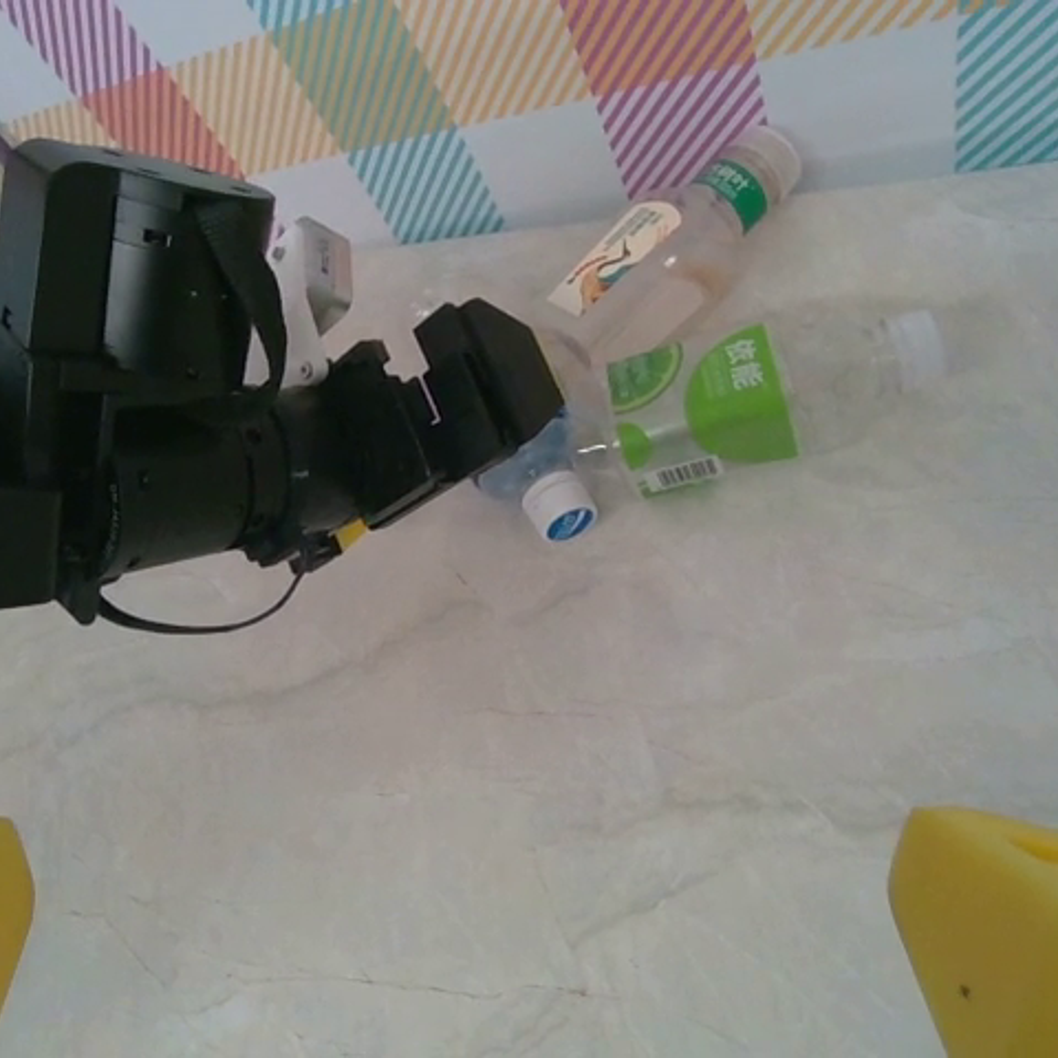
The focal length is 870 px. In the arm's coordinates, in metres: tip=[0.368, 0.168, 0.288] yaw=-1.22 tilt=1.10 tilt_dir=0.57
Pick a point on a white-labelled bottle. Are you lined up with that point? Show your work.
White-labelled bottle: pixel (644, 247)
Where the gripper would land if lowered straight down: (780, 1033)
Error right in the image: about 0.016 m (measured in the arm's xy plane; from this camera angle, the point appears left of the landing spot)
Error up in the image: about 0.334 m
Image right, in the arm's axes = (cos(yaw), sin(yaw)) = (cos(-1.22), sin(-1.22)) = (0.344, -0.939)
Image up, in the arm's axes = (-sin(yaw), cos(yaw)) = (0.939, 0.344)
Move = error right * image right + error up * image up = 0.016 * (0.344, -0.939) + 0.334 * (0.939, 0.344) = (0.319, 0.100) m
Target = tip + move = (0.368, 0.168) + (0.319, 0.100) = (0.687, 0.268) m
Length of the move = sqrt(0.319^2 + 0.100^2) = 0.334 m
Lined up (within 0.02 m)? 0.334 >= 0.02, so no
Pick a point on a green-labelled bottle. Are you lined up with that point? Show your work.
Green-labelled bottle: pixel (717, 400)
Where the gripper would land if lowered straight down: (780, 1033)
Error right in the image: about 0.032 m (measured in the arm's xy plane; from this camera angle, the point appears left of the landing spot)
Error up in the image: about 0.232 m
Image right, in the arm's axes = (cos(yaw), sin(yaw)) = (cos(-1.22), sin(-1.22)) = (0.344, -0.939)
Image up, in the arm's axes = (-sin(yaw), cos(yaw)) = (0.939, 0.344)
Move = error right * image right + error up * image up = 0.032 * (0.344, -0.939) + 0.232 * (0.939, 0.344) = (0.229, 0.050) m
Target = tip + move = (0.368, 0.168) + (0.229, 0.050) = (0.597, 0.218) m
Length of the move = sqrt(0.229^2 + 0.050^2) = 0.234 m
Lined up (within 0.02 m)? 0.234 >= 0.02, so no
